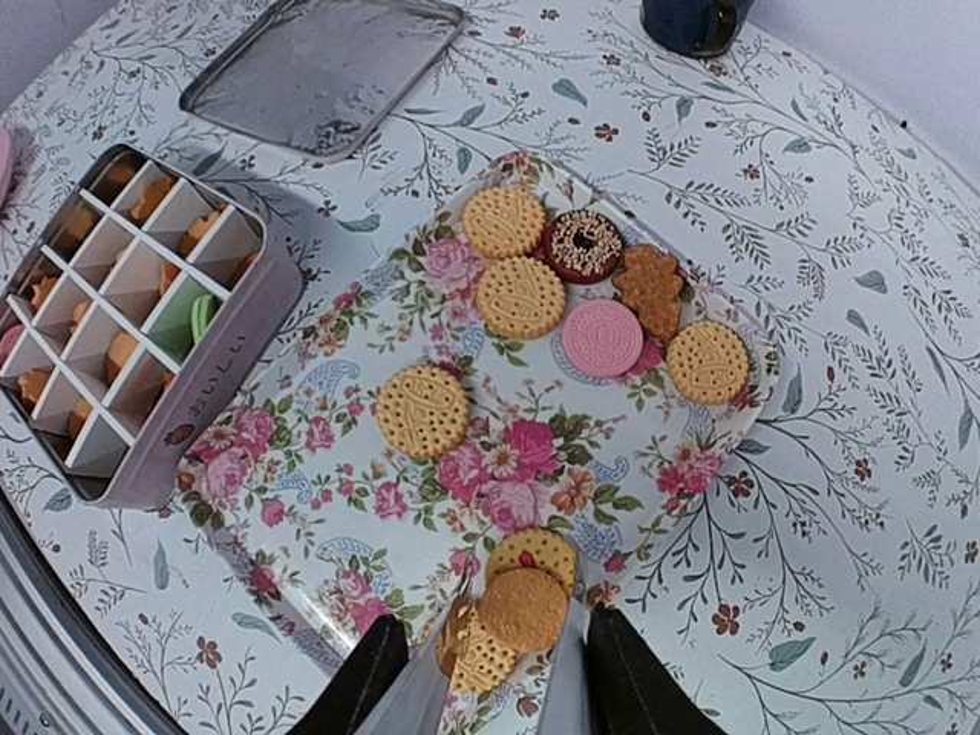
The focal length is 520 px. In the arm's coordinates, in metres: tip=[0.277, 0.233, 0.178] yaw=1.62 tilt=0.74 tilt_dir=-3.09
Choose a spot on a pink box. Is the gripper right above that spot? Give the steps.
Pink box: pixel (130, 251)
Going straight down, the gripper lands at: (499, 567)
Gap right in the picture ≈ -0.213 m
Gap up in the picture ≈ 0.165 m
Picture right, in the arm's axes = (cos(yaw), sin(yaw)) = (cos(1.62), sin(1.62)) = (-0.049, 0.999)
Picture up, in the arm's axes = (-sin(yaw), cos(yaw)) = (-0.999, -0.049)
Move = gap right · picture right + gap up · picture up = -0.213 · (-0.049, 0.999) + 0.165 · (-0.999, -0.049) = (-0.154, -0.221) m
New position = tip + move = (0.277, 0.233) + (-0.154, -0.221) = (0.123, 0.012) m
Distance to move = √((-0.154)² + (-0.221)²) = 0.269 m
Lined up (within 0.02 m)? 0.269 ≥ 0.02, so no
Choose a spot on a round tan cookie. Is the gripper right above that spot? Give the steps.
Round tan cookie: pixel (706, 356)
Going straight down, the gripper lands at: (499, 567)
Gap right in the picture ≈ 0.115 m
Gap up in the picture ≈ 0.104 m
Picture right, in the arm's axes = (cos(yaw), sin(yaw)) = (cos(1.62), sin(1.62)) = (-0.049, 0.999)
Picture up, in the arm's axes = (-sin(yaw), cos(yaw)) = (-0.999, -0.049)
Move = gap right · picture right + gap up · picture up = 0.115 · (-0.049, 0.999) + 0.104 · (-0.999, -0.049) = (-0.110, 0.110) m
New position = tip + move = (0.277, 0.233) + (-0.110, 0.110) = (0.167, 0.343) m
Distance to move = √((-0.110)² + 0.110²) = 0.156 m
Lined up (within 0.02 m)? 0.156 ≥ 0.02, so no
